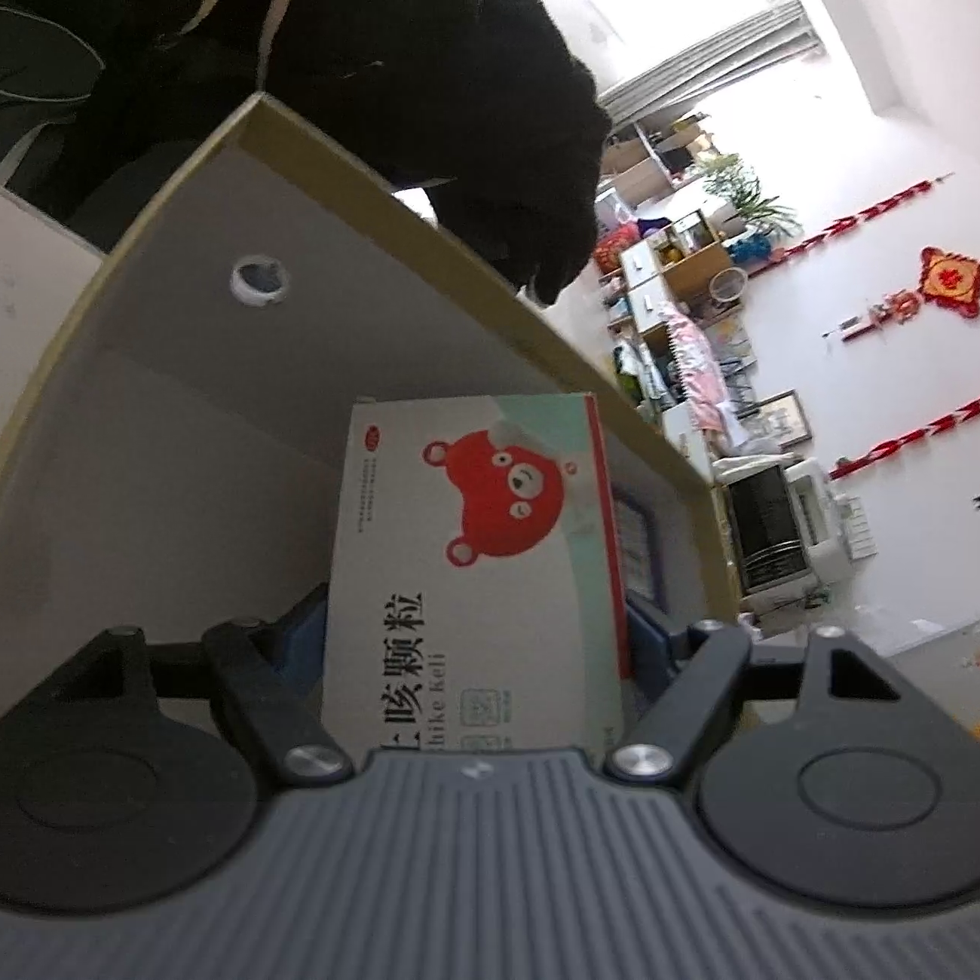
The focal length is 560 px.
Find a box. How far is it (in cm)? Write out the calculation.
Position in the image: (476, 614)
Endpoints: (331, 580), (619, 574)
Size in pixels = √((619 - 331)² + (580 - 574)²) = 288 px
Real size ≈ 6.9 cm
Depth = focal length × real size / size in pixels = 560 × 6.9 / 288 = 13.4 cm
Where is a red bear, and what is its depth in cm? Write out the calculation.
Position in the image: (513, 494)
Endpoints: (484, 429), (514, 555)
Size in pixels = √((514 - 484)² + (555 - 429)²) = 130 px
Real size ≈ 3.4 cm
Depth = focal length × real size / size in pixels = 560 × 3.4 / 130 = 14.6 cm
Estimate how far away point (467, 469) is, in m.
0.143
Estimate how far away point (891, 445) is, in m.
1.844
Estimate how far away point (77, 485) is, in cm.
14.5
